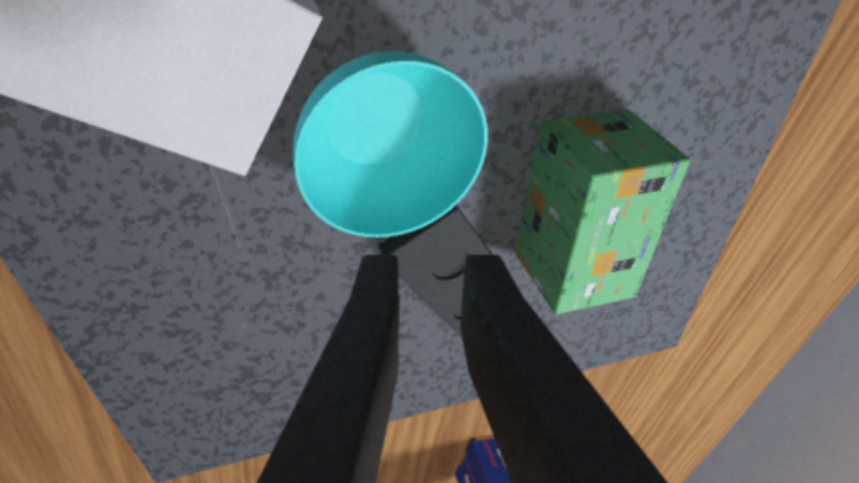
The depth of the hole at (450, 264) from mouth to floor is 0.3 centimetres.
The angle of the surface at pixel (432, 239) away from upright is 90°.
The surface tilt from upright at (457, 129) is 30°.
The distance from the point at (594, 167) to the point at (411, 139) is 8.5 centimetres.
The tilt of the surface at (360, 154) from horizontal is 1°.
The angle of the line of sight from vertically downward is 44°.
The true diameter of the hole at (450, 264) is 2.4 centimetres.
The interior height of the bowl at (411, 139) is 3.3 centimetres.
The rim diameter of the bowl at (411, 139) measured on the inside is 7.9 centimetres.
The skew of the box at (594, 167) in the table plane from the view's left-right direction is 88°.
